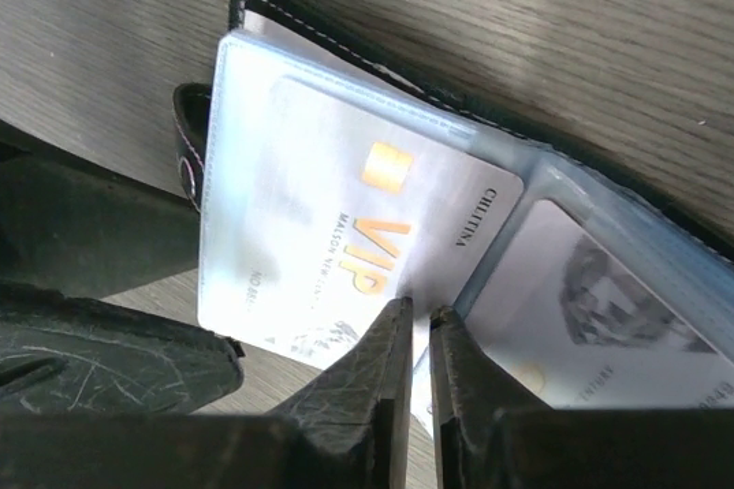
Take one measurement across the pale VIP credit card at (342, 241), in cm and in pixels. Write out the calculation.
Real span ~ 5.2 cm
Endpoints: (249, 201), (460, 292)
Apparent span = sqrt((460 - 249)**2 + (292 - 201)**2) = 230 px
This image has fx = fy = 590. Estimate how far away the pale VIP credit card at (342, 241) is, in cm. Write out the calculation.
Depth = focal length * real span / apparent span = 590 * 5.2 / 230 = 13.3 cm
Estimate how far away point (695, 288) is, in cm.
10.8
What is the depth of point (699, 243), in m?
0.109
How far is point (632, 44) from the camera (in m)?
0.102
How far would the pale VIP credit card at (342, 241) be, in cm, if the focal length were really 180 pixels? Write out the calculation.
Depth = focal length * real span / apparent span = 180 * 5.2 / 230 = 4.1 cm
